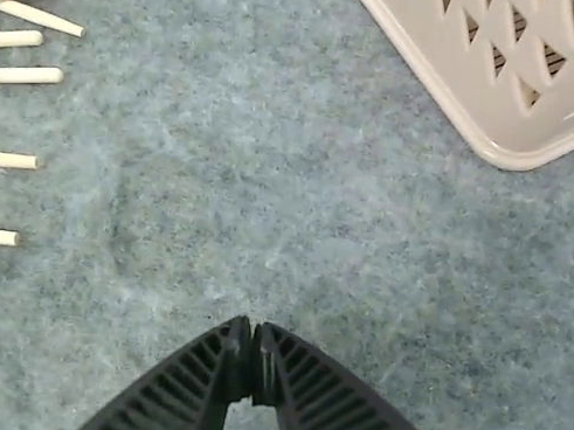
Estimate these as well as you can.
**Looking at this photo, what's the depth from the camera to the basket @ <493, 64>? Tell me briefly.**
The basket @ <493, 64> is at a depth of 178 mm.

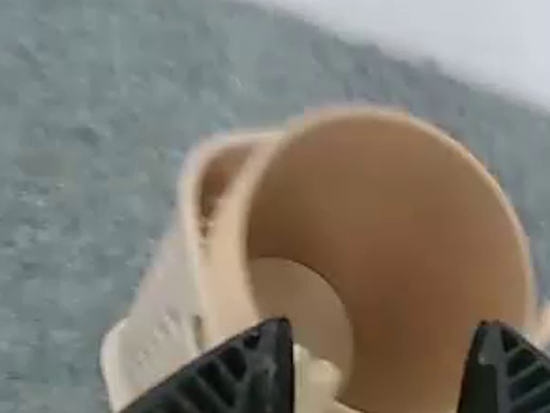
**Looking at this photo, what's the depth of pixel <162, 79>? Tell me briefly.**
Pixel <162, 79> is at a depth of 392 mm.

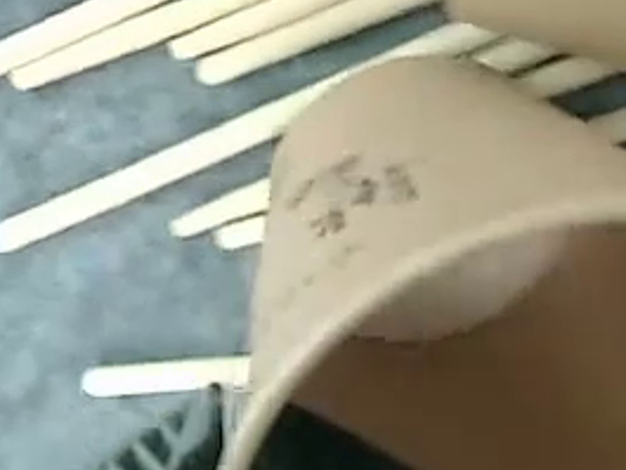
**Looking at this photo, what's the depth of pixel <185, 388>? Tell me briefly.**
Pixel <185, 388> is at a depth of 196 mm.

